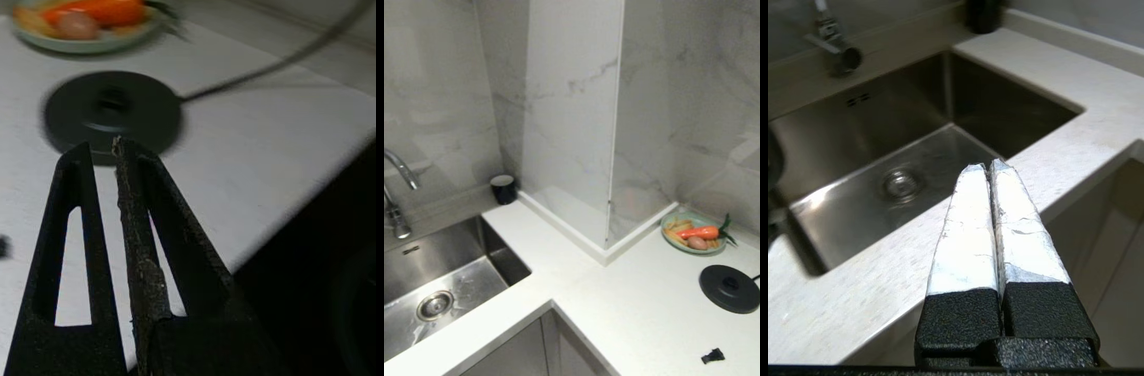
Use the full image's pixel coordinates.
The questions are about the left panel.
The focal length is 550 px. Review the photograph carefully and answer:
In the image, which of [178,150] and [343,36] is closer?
[178,150]

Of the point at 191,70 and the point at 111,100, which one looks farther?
the point at 191,70

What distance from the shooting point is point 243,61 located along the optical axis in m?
0.629

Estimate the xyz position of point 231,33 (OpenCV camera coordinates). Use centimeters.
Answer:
(4.8, -17.9, 66.1)

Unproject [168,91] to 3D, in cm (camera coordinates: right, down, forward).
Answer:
(-2.0, -9.4, 54.9)

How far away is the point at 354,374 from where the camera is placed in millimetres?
371

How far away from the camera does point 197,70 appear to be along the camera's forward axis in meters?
0.609

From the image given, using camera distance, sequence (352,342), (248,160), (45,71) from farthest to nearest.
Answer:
(45,71) → (248,160) → (352,342)

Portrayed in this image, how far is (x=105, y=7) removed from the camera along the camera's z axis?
624mm

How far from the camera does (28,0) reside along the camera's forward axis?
0.664 m

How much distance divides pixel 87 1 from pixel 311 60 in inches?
10.12

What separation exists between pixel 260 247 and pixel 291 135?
0.484ft

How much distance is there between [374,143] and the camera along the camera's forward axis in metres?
0.543

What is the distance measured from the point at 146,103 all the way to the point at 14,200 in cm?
16.4

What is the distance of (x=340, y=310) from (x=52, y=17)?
1.441ft

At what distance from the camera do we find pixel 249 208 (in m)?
0.467

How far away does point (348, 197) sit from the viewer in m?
0.487
